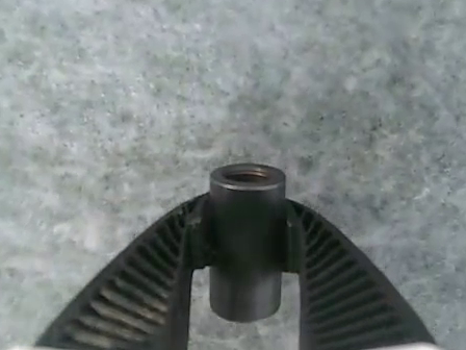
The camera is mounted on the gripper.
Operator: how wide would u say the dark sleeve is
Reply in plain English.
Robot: Just about 0.020m.
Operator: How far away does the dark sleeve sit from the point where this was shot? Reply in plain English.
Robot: About 0.114m from the camera.
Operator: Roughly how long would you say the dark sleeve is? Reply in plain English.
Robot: Somewhere around 0.040m.
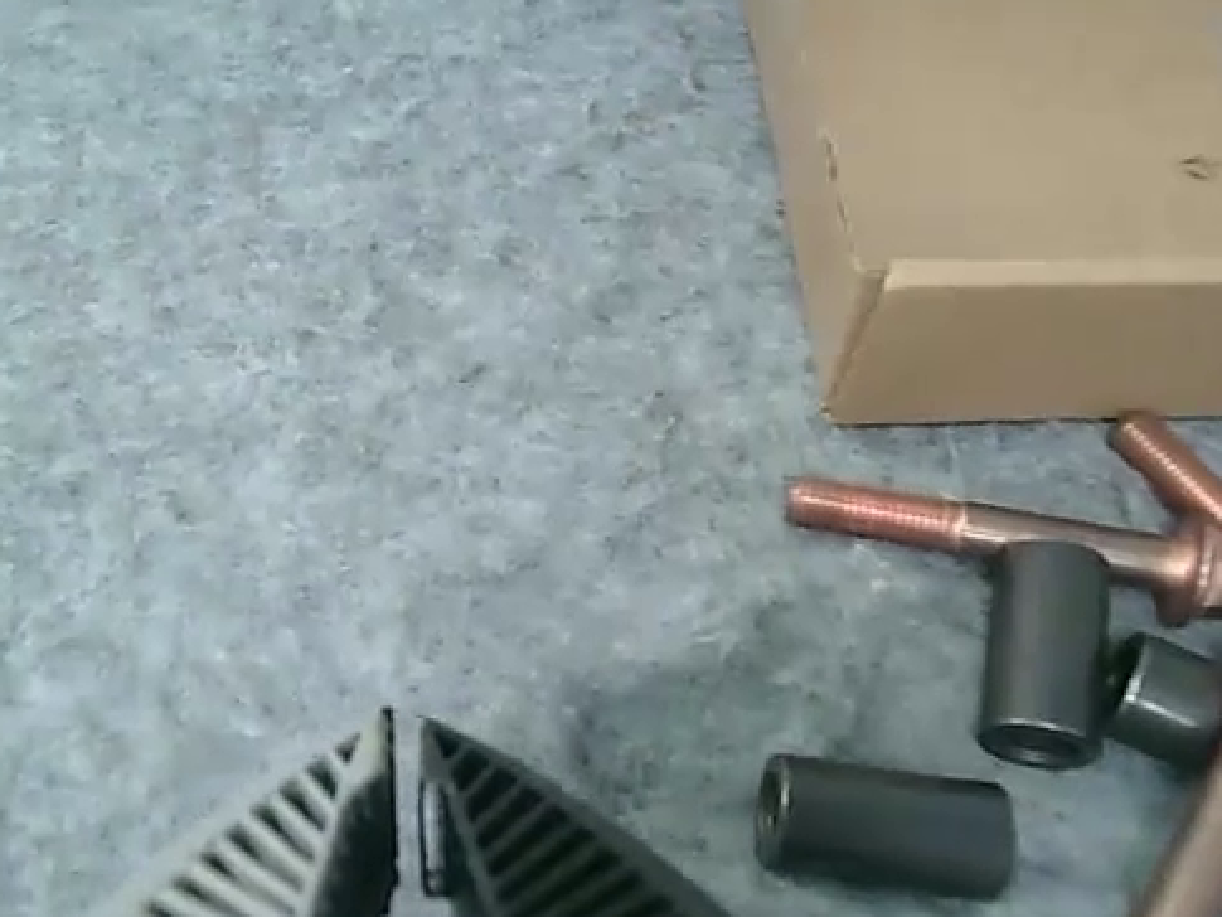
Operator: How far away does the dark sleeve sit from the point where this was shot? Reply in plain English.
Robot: About 0.157m from the camera.
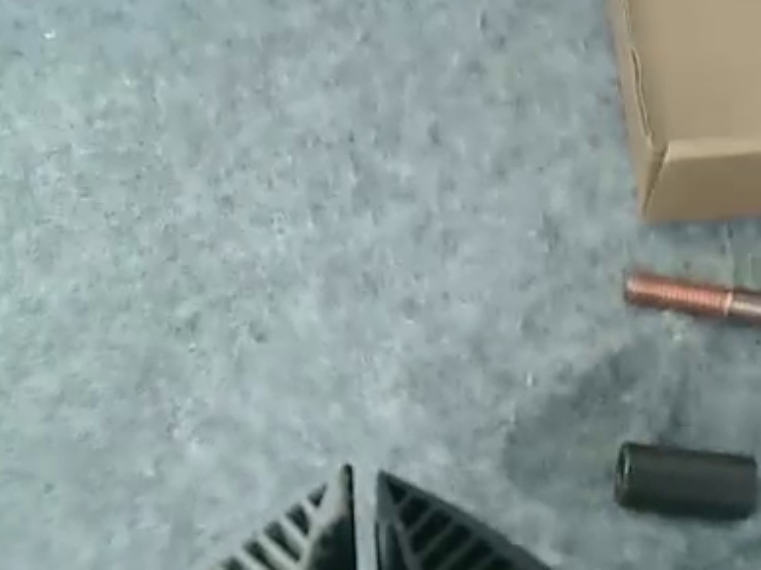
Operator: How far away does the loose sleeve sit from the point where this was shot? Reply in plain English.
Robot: About 0.215m from the camera.
